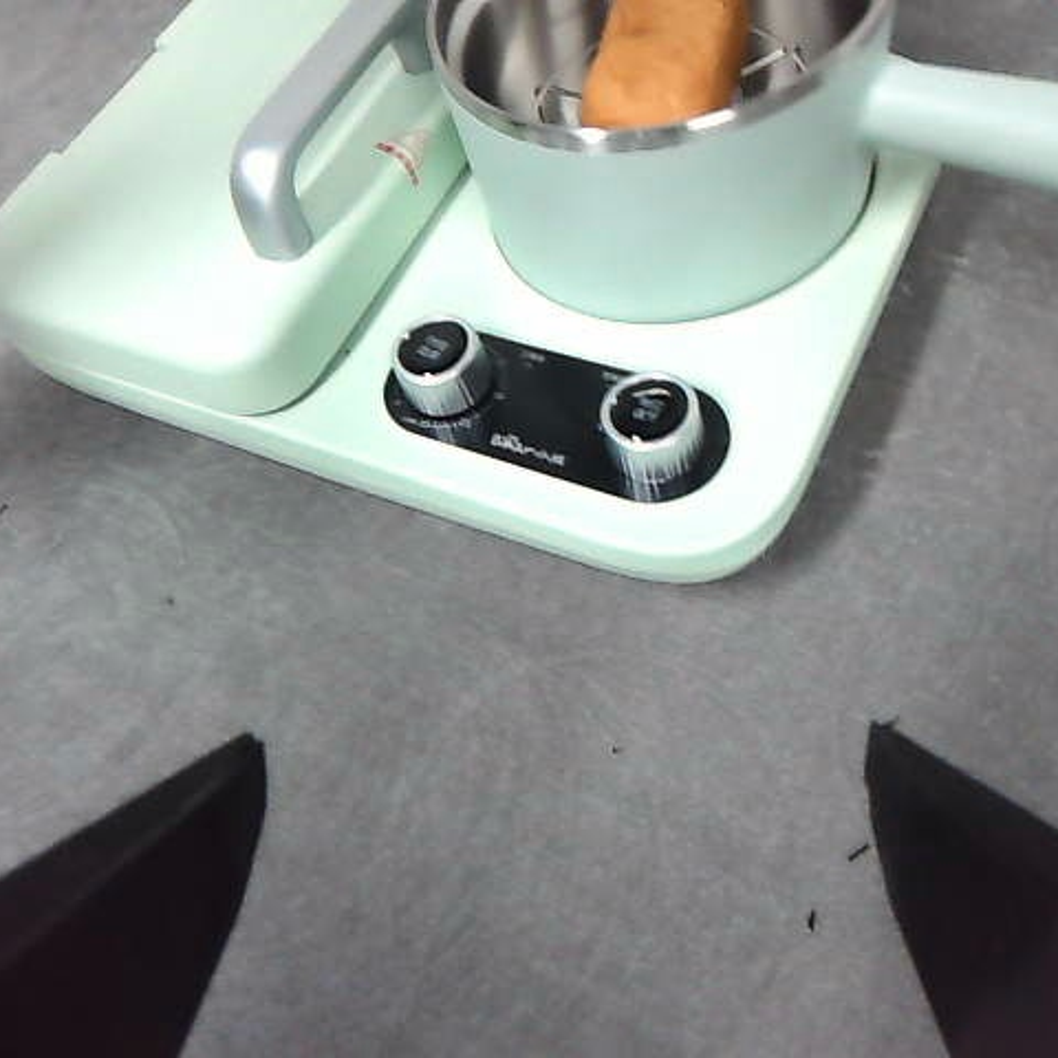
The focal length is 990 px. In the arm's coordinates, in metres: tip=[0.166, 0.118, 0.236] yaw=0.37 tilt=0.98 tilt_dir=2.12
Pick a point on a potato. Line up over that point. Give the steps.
Potato: at (664, 56)
Spot straight below the gripper: (741, 1019)
Error right in the picture ≈ 0.013 m (measured in the arm's xy plane; from this camera angle, the point appears left of the landing spot)
Error up in the picture ≈ 0.265 m
Picture right, in the arm's axes = (cos(yaw), sin(yaw)) = (cos(0.37), sin(0.37)) = (0.932, 0.362)
Picture up, in the arm's axes = (-sin(yaw), cos(yaw)) = (-0.362, 0.932)
Move = error right · picture right + error up · picture up = 0.013 · (0.932, 0.362) + 0.265 · (-0.362, 0.932) = (-0.084, 0.252) m
Target = tip + move = (0.166, 0.118) + (-0.084, 0.252) = (0.082, 0.370) m
Distance to move = √((-0.084)² + 0.252²) = 0.266 m
Already lined up (within 0.02 m)? 0.266 ≥ 0.02, so no
